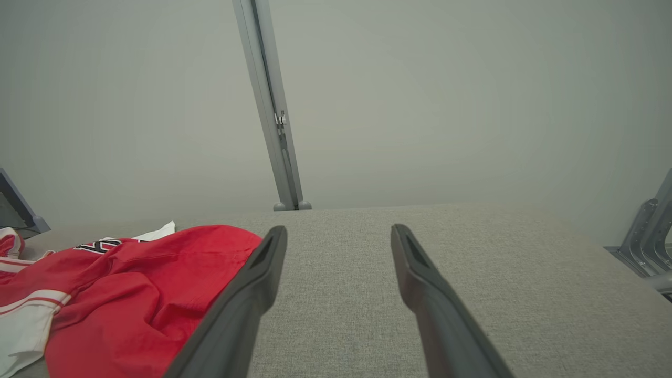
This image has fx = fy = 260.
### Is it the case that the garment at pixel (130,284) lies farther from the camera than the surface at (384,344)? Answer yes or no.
Yes

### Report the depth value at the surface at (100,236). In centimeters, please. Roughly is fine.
It's about 47 centimeters away.

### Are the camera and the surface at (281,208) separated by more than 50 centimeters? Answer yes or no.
Yes

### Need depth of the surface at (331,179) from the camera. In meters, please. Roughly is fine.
The surface at (331,179) sits about 0.75 meters away.

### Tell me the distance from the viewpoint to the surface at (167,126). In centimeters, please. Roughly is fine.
71 centimeters from the camera.

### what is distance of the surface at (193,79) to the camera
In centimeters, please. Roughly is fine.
64 centimeters.

